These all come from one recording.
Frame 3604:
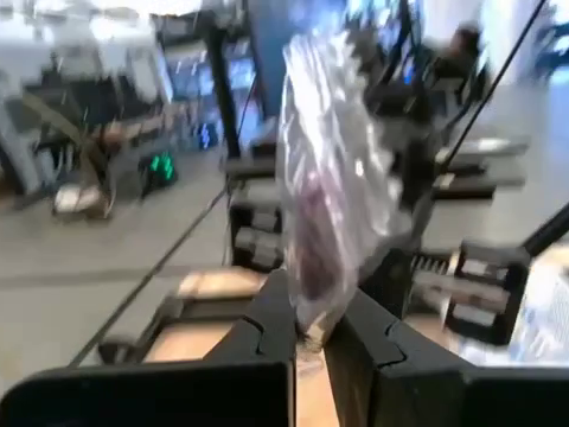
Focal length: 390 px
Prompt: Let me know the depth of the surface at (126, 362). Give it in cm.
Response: about 56.3 centimetres

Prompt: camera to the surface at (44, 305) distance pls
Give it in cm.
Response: about 260.2 centimetres

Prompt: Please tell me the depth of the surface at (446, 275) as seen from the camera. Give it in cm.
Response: about 21.9 centimetres

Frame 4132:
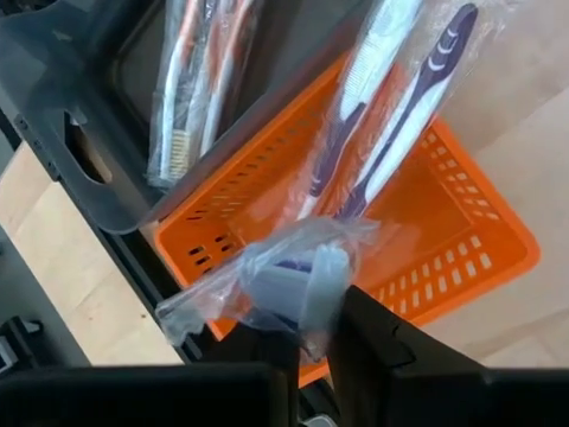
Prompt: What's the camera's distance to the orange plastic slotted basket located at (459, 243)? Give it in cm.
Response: about 19.6 centimetres

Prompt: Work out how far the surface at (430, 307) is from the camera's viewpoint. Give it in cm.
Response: about 16.8 centimetres

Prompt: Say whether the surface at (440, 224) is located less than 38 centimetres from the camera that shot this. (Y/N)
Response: Y

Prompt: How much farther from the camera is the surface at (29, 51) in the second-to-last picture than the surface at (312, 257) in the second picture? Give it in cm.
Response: 471.2 centimetres

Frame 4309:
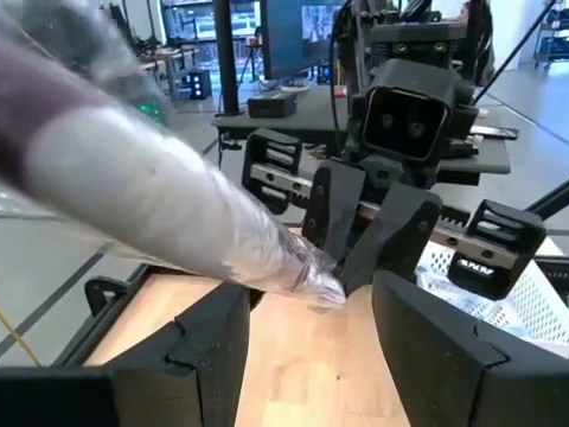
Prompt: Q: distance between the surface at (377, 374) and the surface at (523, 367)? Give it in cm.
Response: about 44.8 centimetres

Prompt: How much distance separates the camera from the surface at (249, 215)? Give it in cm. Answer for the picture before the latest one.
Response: about 24.8 centimetres

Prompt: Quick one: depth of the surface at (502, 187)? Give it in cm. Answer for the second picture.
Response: about 19.7 centimetres

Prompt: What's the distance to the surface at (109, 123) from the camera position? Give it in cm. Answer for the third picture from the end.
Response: about 463.0 centimetres

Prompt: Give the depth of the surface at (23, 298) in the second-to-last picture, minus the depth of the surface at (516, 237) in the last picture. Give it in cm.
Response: 137.1 centimetres

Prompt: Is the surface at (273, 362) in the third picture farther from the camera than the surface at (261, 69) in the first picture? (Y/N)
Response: N

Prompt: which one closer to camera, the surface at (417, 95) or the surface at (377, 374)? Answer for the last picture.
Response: the surface at (417, 95)

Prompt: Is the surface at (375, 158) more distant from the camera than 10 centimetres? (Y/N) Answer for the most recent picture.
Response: Y

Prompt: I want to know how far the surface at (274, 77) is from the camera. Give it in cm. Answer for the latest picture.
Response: about 92.5 centimetres

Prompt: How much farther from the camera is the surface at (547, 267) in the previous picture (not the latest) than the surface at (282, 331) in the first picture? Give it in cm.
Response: 12.6 centimetres

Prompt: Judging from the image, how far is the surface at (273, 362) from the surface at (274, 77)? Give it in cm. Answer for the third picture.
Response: about 67.7 centimetres

